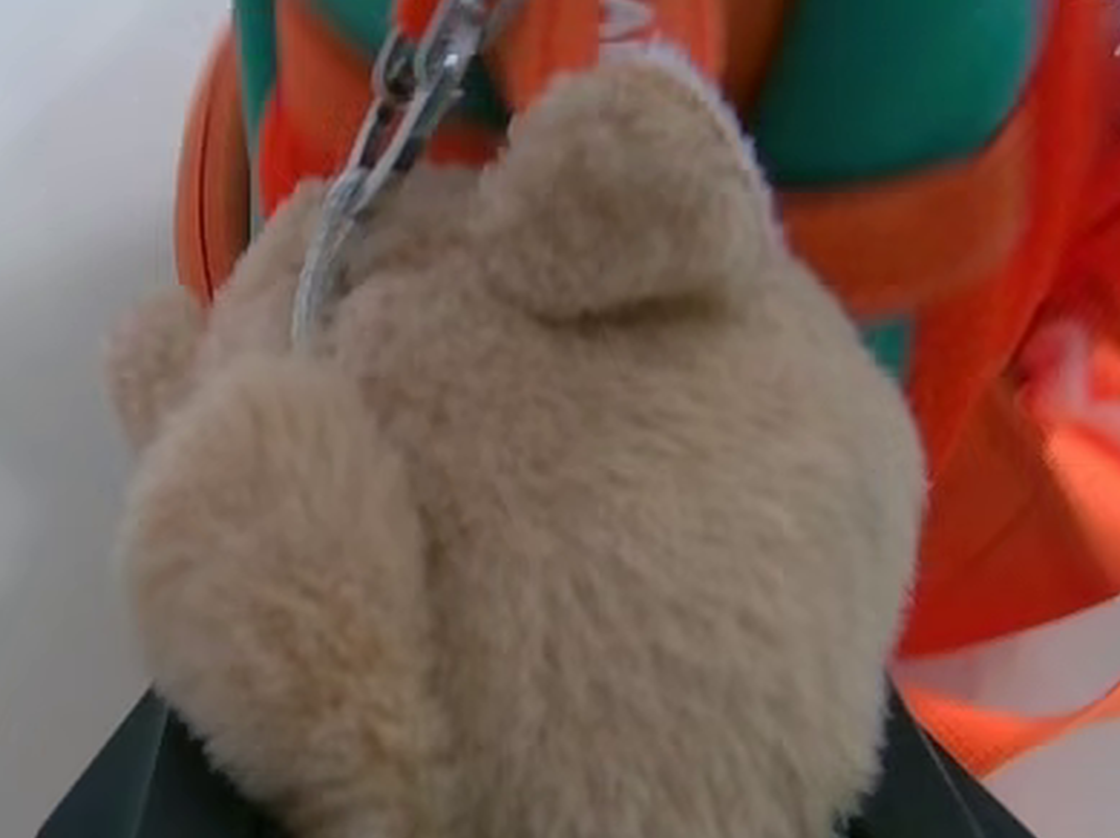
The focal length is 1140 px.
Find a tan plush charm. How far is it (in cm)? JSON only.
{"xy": [557, 658], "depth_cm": 6.3}
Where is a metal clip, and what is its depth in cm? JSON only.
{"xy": [418, 82], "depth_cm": 8.2}
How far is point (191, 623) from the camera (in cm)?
6.6
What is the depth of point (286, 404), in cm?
6.9
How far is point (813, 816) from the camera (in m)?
0.07
